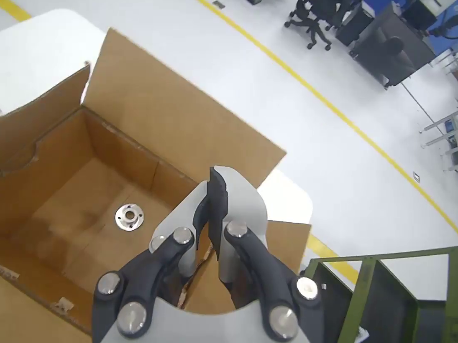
<question>Need the closer of the green metal bin @ (x=390, y=304) and the flange @ (x=129, y=217) to the camera. Format: JSON</question>
<answer>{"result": "flange"}</answer>
<question>is the flange @ (x=129, y=217) thinner than 10 cm across
Format: JSON</question>
<answer>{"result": true}</answer>
<question>how far is the flange @ (x=129, y=217) from the green metal bin @ (x=390, y=304) in real life
In cm, please. Format: JSON</question>
<answer>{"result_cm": 111.6}</answer>
